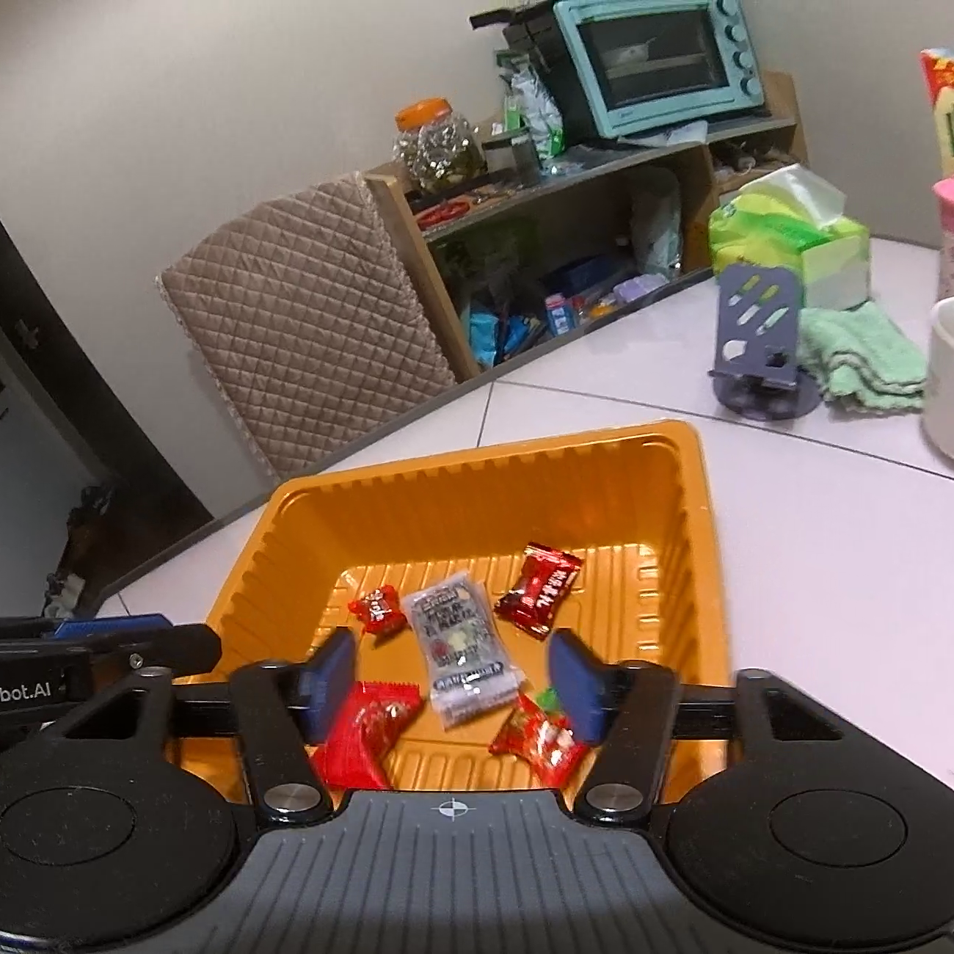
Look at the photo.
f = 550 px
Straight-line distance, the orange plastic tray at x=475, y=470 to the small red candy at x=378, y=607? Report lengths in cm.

~10 centimeters

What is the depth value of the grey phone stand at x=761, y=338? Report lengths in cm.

31 centimeters from the camera.

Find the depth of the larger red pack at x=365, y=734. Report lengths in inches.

Roughly 10 inches from the viewpoint.

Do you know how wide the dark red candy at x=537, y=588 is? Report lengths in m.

Roughly 0.03 meters.

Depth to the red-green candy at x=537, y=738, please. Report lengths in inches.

The camera is 9 inches from the red-green candy at x=537, y=738.

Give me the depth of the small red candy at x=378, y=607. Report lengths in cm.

The camera is 33 centimeters from the small red candy at x=378, y=607.

